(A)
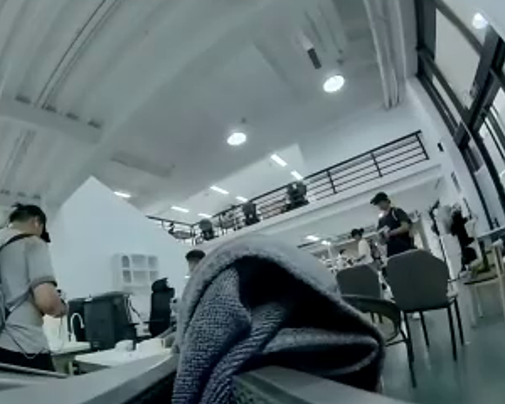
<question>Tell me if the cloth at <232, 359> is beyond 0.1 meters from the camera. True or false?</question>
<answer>False</answer>
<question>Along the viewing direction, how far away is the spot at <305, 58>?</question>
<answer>5.06 meters</answer>
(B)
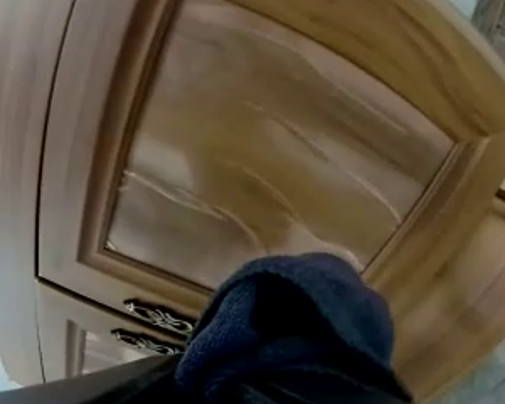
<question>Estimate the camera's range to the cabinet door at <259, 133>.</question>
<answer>0.14 meters</answer>
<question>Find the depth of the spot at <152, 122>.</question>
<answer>0.13 meters</answer>
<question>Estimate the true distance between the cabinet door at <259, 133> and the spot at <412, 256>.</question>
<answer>0.14 meters</answer>
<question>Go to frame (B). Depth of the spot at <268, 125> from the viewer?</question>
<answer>0.14 meters</answer>
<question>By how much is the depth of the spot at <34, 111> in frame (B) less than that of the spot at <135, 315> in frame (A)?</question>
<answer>2.76 meters</answer>
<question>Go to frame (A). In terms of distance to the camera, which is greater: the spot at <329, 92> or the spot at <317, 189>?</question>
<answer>The spot at <317, 189></answer>
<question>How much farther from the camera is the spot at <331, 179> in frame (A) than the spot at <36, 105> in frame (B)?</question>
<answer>6.89 meters</answer>
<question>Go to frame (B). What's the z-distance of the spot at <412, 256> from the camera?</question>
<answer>0.17 meters</answer>
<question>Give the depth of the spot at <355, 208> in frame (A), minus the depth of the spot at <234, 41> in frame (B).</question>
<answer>6.49 meters</answer>
